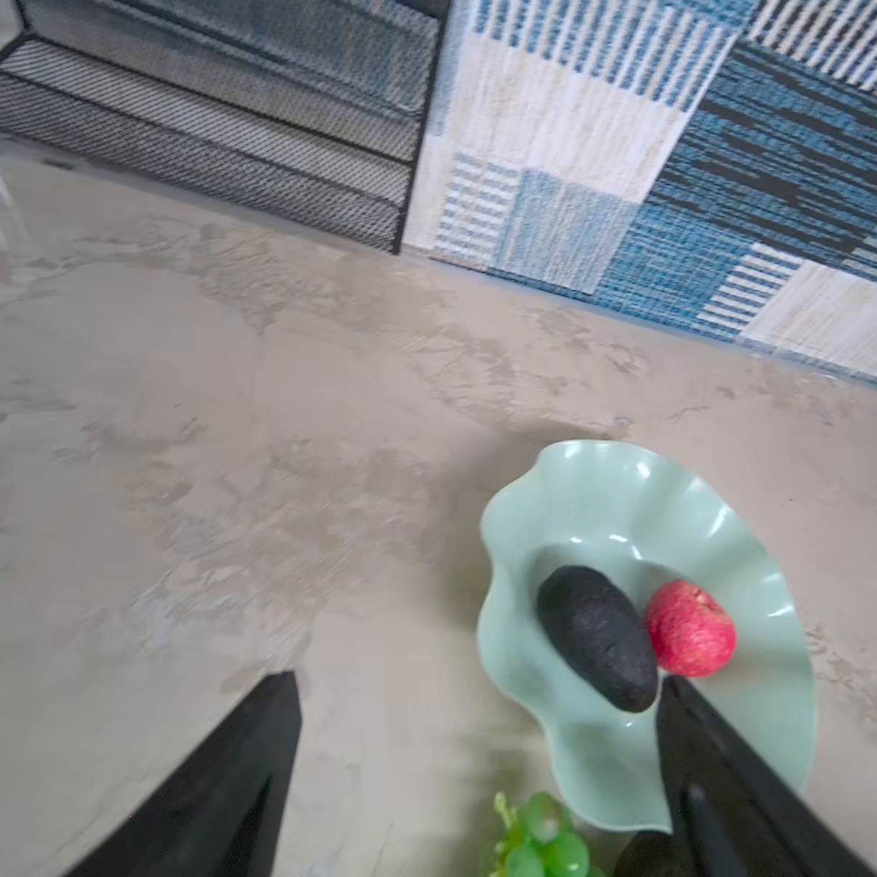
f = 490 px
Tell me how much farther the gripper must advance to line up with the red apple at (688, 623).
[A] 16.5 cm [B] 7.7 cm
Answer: [A] 16.5 cm
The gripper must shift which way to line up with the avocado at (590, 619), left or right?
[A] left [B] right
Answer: [B] right
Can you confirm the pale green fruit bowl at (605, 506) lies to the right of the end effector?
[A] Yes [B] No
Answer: [A] Yes
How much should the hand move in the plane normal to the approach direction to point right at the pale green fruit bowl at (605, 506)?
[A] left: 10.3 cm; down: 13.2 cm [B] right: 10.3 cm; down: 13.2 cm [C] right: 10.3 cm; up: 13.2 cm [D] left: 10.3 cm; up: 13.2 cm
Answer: [B] right: 10.3 cm; down: 13.2 cm
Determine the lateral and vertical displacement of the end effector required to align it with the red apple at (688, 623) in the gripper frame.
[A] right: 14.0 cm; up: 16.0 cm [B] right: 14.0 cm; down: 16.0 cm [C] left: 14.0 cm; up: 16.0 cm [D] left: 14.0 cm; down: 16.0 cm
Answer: [B] right: 14.0 cm; down: 16.0 cm
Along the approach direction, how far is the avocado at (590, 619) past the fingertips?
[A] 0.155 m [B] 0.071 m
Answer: [A] 0.155 m
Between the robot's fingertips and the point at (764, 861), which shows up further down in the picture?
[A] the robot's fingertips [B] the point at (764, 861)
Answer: [B] the point at (764, 861)
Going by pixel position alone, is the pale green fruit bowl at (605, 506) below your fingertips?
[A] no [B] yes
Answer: [A] no
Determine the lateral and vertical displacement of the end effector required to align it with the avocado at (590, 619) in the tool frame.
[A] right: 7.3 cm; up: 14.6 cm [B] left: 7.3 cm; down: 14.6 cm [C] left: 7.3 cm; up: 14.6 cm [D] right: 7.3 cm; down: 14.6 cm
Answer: [D] right: 7.3 cm; down: 14.6 cm
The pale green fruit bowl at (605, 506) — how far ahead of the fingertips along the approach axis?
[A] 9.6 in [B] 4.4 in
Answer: [A] 9.6 in
